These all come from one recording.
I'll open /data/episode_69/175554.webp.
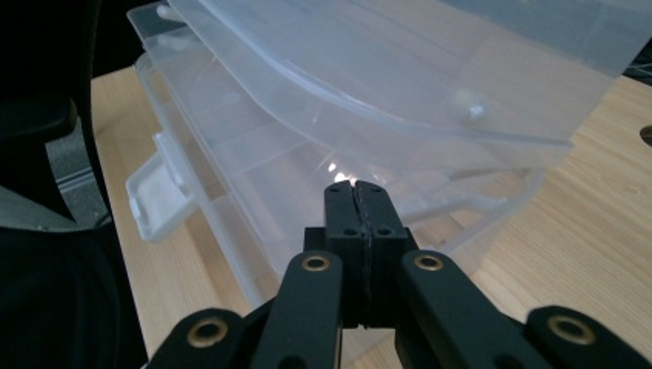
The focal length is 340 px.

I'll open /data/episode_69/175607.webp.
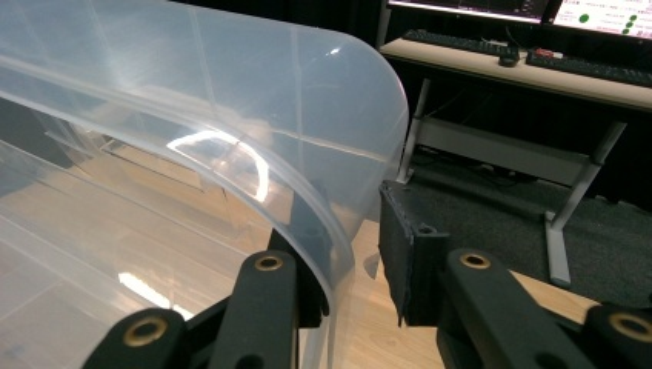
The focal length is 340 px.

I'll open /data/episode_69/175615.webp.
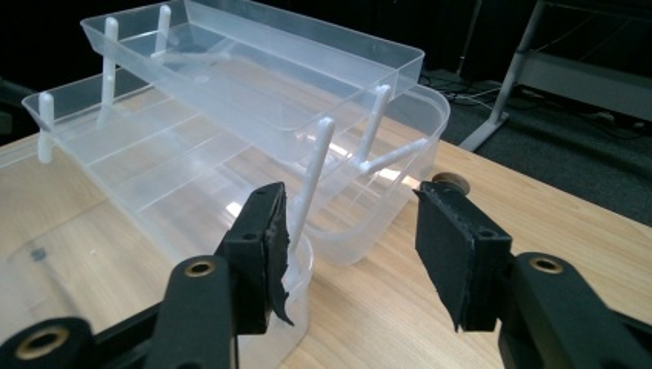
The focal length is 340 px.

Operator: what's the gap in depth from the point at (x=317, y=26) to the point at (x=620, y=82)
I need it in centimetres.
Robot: About 101.0 cm
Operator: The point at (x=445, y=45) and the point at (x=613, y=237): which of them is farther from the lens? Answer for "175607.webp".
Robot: The point at (x=613, y=237)
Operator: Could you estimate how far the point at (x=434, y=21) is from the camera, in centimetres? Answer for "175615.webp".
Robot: About 195.9 cm
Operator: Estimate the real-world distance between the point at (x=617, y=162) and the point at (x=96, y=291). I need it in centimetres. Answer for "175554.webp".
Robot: About 50.9 cm
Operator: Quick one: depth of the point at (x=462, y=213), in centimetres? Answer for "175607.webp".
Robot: About 165.8 cm
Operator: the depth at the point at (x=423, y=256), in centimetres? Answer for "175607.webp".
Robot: About 7.3 cm
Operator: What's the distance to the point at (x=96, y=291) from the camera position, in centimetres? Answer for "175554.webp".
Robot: About 29.7 cm
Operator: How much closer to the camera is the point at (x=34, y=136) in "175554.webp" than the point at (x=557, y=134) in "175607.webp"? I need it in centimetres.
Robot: 133.9 cm
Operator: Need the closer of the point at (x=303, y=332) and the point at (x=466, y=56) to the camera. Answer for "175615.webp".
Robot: The point at (x=303, y=332)
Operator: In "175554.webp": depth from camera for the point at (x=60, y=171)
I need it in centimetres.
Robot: About 128.4 cm
